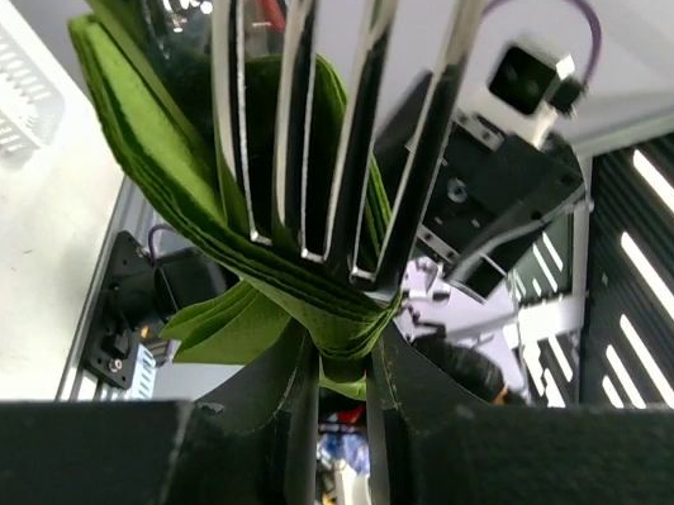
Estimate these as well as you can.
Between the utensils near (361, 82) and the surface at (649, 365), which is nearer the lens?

the utensils near (361, 82)

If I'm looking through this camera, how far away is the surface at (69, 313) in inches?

20.3 inches

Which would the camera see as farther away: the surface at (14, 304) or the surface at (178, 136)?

the surface at (14, 304)

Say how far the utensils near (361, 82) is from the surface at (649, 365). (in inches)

190.7 inches

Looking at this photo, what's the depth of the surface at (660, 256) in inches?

154.4 inches

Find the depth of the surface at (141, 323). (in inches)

22.7 inches

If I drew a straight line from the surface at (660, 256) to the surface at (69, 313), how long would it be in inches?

176.1 inches

